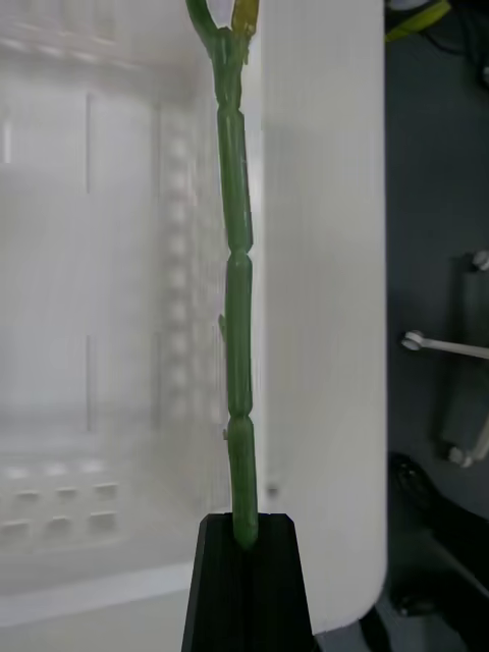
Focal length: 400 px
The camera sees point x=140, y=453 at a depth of 30.3 cm.
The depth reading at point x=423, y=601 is 132.5 cm.
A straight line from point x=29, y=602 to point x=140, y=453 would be 13.1 cm long.
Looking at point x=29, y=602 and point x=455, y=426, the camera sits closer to point x=29, y=602.
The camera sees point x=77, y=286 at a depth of 29.5 cm.
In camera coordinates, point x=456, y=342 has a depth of 135.8 cm.
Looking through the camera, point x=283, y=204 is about 35.1 cm away.
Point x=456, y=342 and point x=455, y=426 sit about 30.0 cm from each other.
